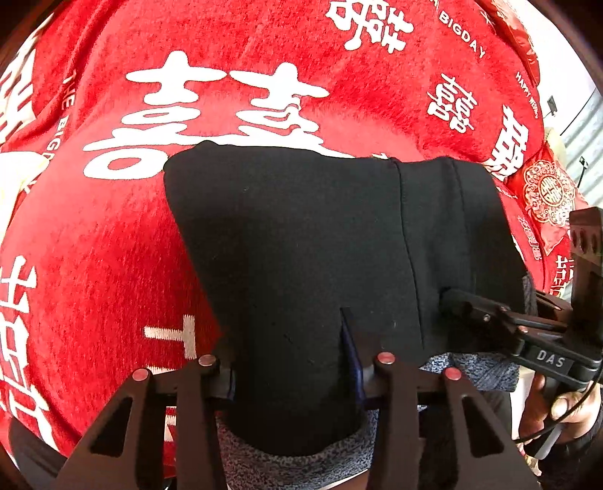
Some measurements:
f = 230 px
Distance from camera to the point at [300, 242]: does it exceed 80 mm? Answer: Yes.
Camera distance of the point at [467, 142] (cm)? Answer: Approximately 48.1 cm.
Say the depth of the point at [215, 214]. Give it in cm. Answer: I'd say 12.0 cm.
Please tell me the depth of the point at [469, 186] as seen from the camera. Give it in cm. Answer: Estimated at 14.4 cm.
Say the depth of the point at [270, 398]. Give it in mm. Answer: Depth: 86 mm.
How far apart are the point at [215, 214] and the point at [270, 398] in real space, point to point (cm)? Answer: Close to 9.6 cm.
